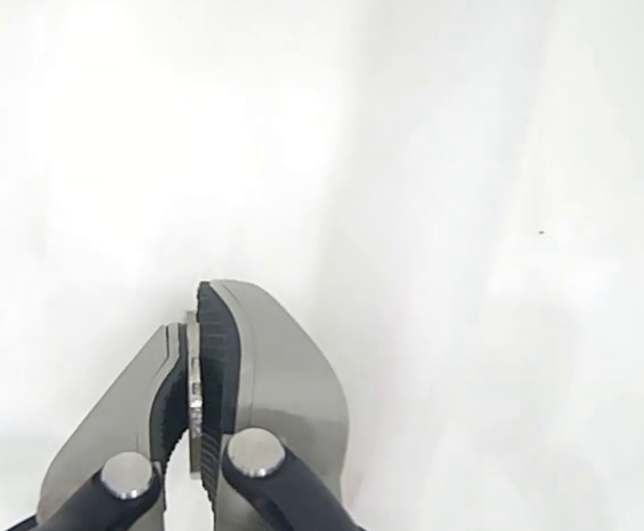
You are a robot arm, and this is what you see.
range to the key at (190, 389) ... 10.9 cm
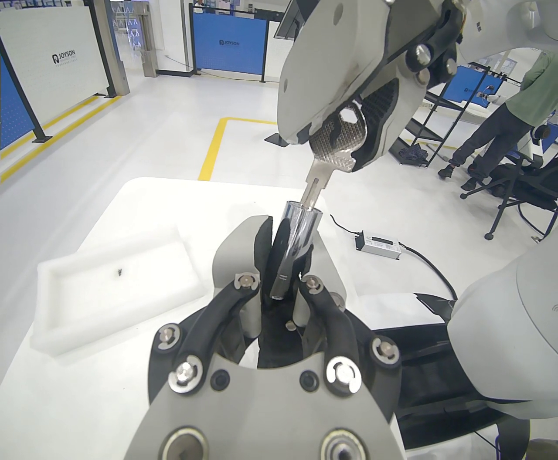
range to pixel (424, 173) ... 232.8 cm
